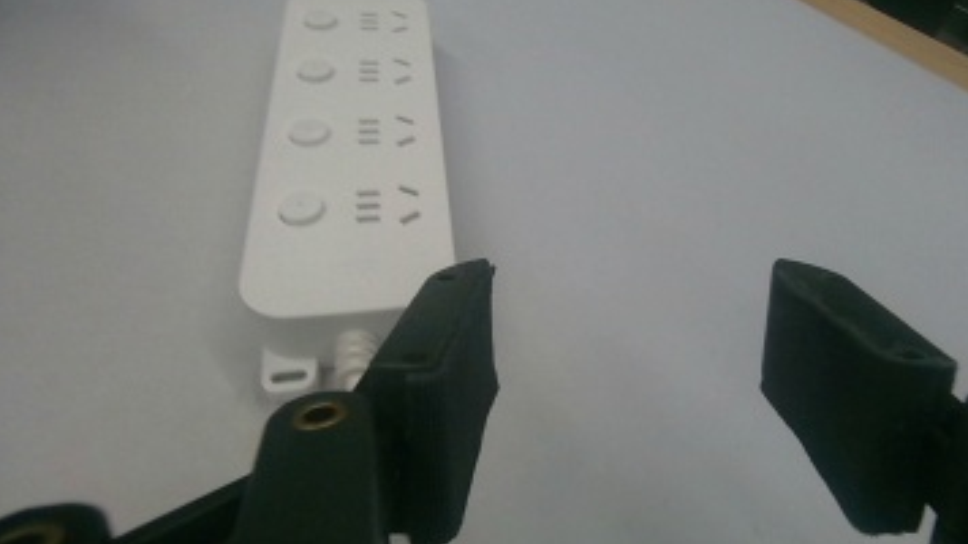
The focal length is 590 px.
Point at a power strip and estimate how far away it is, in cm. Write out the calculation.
Location: (352, 229)
Edge pixels: (254, 193), (444, 193)
Apparent size = 444 - 254 = 190 px
Actual size ~ 6.6 cm
Distance = focal length * actual size / apparent size = 590 * 6.6 / 190 = 20.5 cm
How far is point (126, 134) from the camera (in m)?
0.260
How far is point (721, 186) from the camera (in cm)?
29.6
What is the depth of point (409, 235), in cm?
20.4
